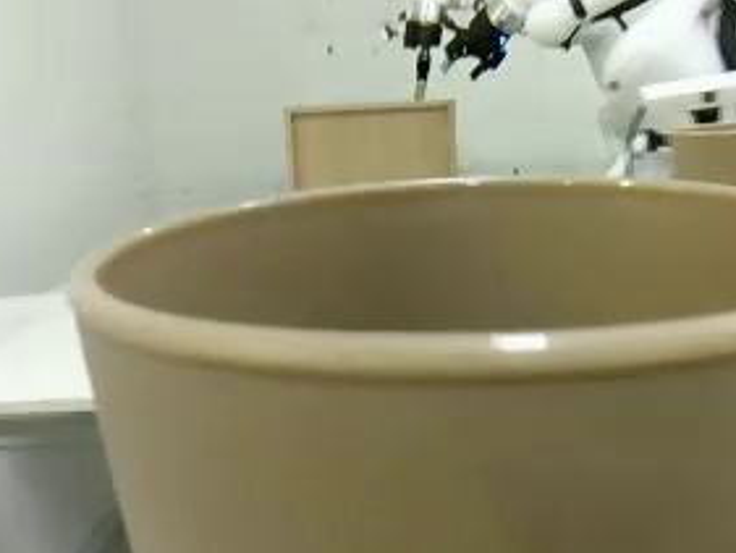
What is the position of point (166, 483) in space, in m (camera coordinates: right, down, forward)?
(-0.015, 0.015, 0.068)

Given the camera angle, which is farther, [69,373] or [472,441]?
[69,373]

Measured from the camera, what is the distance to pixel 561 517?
2.25 inches

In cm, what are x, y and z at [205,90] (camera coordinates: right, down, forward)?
(-61.2, -70.9, 352.6)

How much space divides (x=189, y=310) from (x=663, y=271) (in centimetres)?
5.9

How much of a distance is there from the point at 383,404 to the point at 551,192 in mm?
74

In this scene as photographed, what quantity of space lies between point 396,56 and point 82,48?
1.178 m

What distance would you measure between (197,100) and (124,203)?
0.536 m

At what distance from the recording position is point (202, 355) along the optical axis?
6.1cm

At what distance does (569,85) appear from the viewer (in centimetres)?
334.3

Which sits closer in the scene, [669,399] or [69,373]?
[669,399]

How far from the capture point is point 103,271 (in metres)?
0.089

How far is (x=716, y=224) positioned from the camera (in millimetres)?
111

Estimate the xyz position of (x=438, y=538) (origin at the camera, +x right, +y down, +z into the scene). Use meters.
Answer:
(0.004, 0.017, 0.058)

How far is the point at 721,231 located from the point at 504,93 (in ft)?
10.991

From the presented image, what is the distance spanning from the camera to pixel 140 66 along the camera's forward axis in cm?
349.3

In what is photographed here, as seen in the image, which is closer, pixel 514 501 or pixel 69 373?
pixel 514 501

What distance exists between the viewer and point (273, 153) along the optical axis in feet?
11.726

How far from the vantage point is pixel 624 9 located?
1811 mm

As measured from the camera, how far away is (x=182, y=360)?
6.2 centimetres

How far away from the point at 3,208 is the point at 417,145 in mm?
1067
